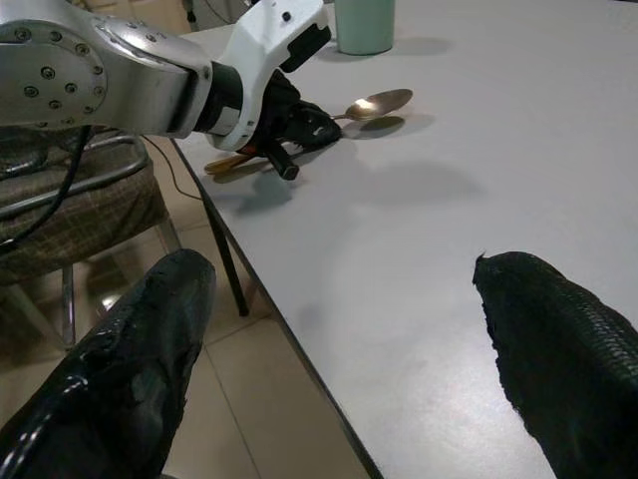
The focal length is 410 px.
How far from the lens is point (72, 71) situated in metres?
0.196

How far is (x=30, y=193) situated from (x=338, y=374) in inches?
36.52

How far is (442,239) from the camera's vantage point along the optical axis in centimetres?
25.8

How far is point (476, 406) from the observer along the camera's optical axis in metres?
0.177

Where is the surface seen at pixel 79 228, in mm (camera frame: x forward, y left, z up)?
(871, 518, 15)

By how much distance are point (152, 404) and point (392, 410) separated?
5.47 inches

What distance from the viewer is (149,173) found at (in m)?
0.912

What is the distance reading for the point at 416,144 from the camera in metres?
0.351

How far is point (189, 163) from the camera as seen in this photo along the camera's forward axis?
0.383m

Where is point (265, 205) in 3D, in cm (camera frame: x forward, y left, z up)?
(31.4, 4.2, 2.3)

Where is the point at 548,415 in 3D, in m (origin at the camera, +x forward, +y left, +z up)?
(0.073, -0.041, -0.032)

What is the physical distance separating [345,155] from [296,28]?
0.128 metres

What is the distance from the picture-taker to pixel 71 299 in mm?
1178

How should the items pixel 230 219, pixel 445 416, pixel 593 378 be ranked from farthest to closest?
pixel 230 219 > pixel 445 416 > pixel 593 378

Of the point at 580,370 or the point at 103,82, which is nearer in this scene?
the point at 580,370

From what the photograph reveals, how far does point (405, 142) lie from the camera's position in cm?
35.7

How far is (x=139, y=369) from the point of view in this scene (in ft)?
0.213

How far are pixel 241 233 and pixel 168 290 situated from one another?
0.216m

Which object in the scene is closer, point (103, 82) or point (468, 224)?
point (103, 82)

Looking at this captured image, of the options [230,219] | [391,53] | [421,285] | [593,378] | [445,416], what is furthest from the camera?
[391,53]

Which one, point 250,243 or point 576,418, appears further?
point 250,243

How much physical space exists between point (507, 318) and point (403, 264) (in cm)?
16.5

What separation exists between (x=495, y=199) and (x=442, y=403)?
0.511ft
